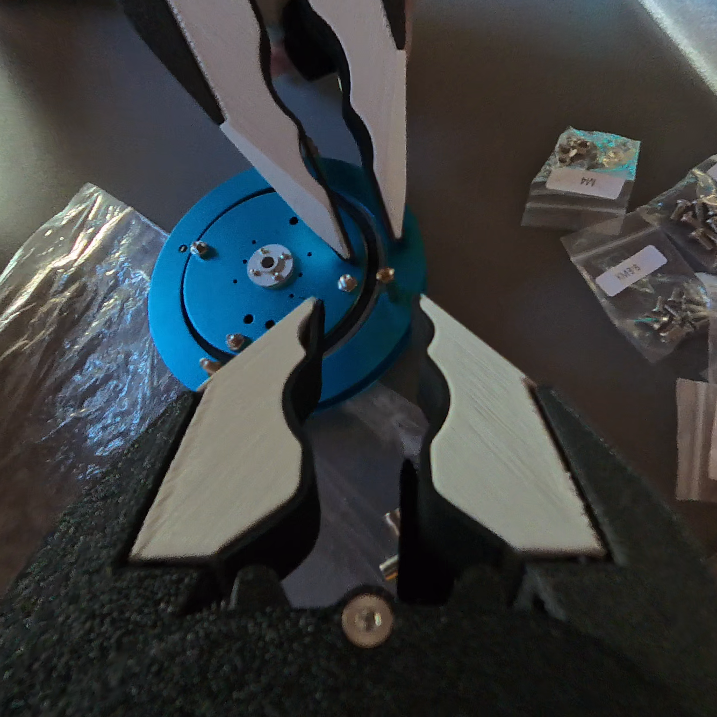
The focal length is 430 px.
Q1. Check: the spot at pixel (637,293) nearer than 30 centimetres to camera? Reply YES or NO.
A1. YES

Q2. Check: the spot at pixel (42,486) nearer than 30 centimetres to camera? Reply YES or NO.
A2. YES

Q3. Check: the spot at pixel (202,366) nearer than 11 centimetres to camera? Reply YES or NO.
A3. NO

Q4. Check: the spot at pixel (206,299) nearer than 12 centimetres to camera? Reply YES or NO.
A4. NO

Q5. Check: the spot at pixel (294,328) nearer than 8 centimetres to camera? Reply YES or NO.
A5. NO

